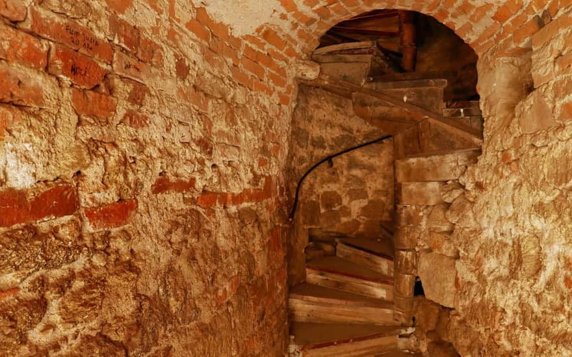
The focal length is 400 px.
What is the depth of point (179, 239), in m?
1.39
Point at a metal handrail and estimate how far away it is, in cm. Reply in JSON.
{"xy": [331, 165], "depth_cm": 289.7}
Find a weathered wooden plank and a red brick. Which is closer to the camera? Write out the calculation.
Weathered wooden plank: at (403, 105), depth ≈ 218.0 cm
Red brick: at (70, 34), depth ≈ 107.4 cm
Comparison: 107.4 < 218.0
Closer: red brick
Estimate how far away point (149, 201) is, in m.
1.29
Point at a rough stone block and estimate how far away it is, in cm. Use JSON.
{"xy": [435, 166], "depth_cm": 207.2}
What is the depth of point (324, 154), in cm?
291.4
